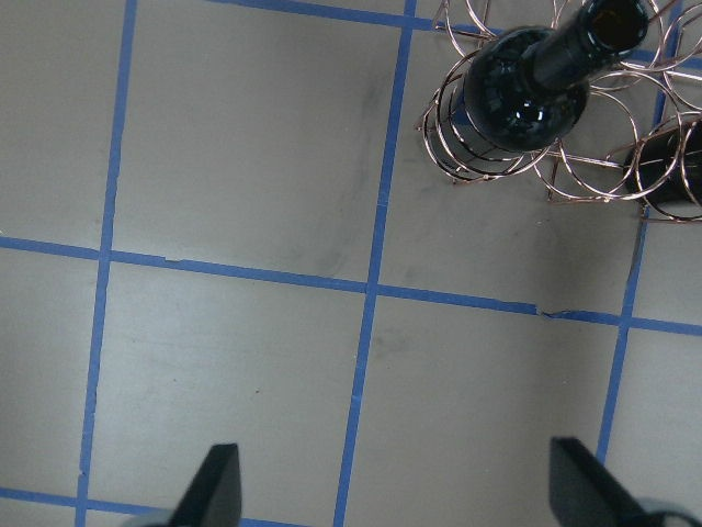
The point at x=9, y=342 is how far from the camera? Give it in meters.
Close to 0.465 m.
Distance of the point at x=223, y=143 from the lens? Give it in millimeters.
Close to 453 mm.
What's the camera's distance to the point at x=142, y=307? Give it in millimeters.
The point at x=142, y=307 sits about 464 mm away.
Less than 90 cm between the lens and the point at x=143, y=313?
yes
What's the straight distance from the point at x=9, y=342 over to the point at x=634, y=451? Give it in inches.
It's about 23.4 in.
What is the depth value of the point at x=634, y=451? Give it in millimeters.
480 mm, roughly.
